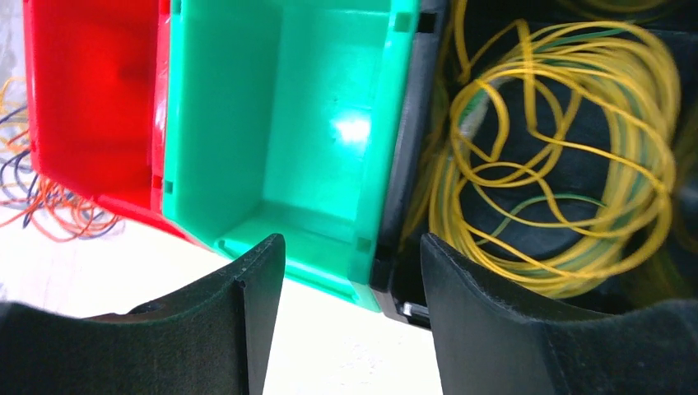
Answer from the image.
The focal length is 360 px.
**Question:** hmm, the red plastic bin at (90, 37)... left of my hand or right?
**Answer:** left

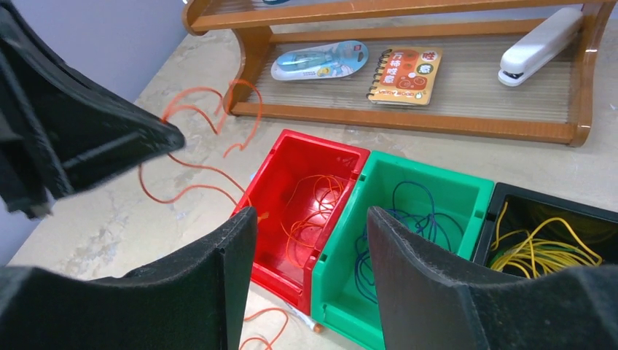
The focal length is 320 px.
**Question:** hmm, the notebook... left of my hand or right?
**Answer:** right

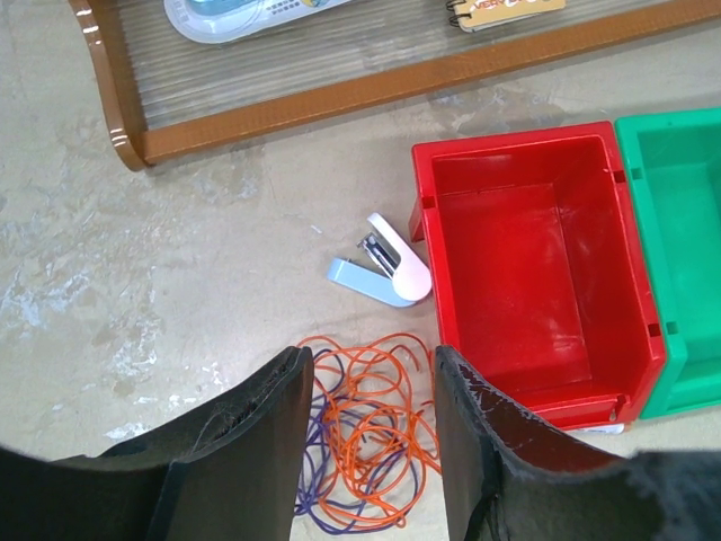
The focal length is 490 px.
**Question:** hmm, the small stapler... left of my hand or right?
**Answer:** right

